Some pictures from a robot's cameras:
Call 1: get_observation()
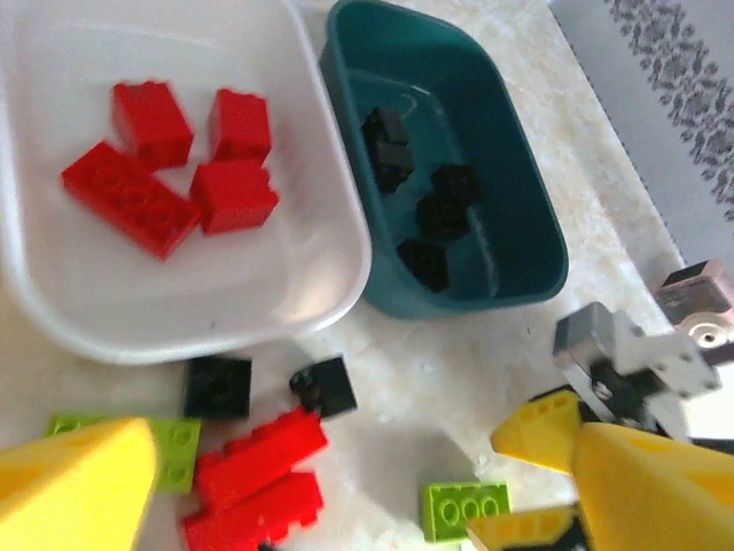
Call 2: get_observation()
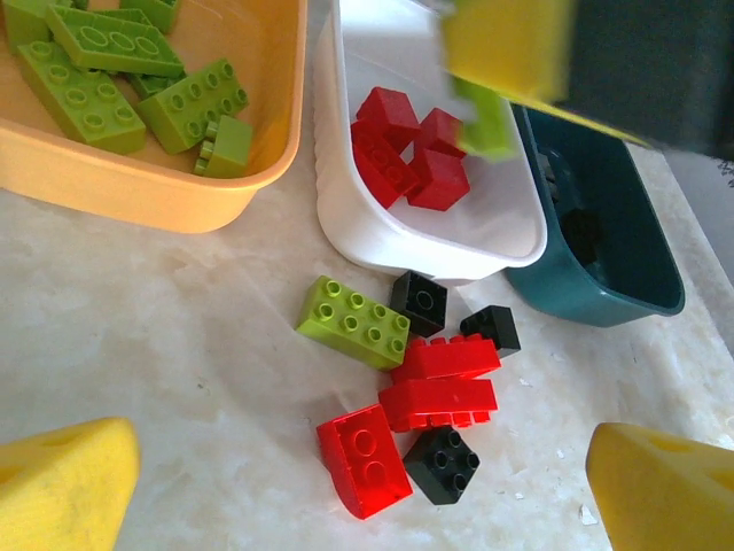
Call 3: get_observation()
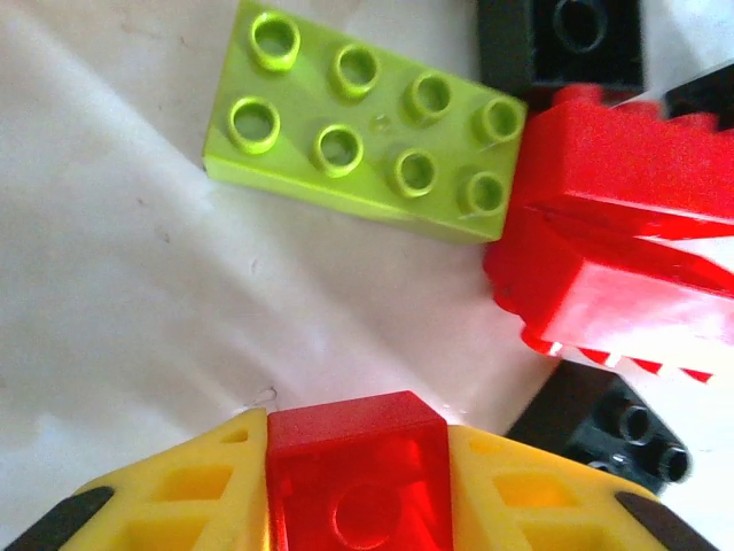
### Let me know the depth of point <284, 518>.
~7.3 cm

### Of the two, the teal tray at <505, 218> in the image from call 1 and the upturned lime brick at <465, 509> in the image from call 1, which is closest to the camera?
the upturned lime brick

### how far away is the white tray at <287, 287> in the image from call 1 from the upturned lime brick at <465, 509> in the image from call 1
~17.8 cm

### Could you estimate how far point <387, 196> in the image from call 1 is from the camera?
~35.3 cm

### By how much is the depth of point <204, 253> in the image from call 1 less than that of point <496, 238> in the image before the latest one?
7.9 cm

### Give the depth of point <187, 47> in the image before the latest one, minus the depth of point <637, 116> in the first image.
-33.2 cm

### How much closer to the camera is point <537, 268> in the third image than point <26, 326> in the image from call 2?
10.1 cm

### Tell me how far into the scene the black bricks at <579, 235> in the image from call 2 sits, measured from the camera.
~44.2 cm

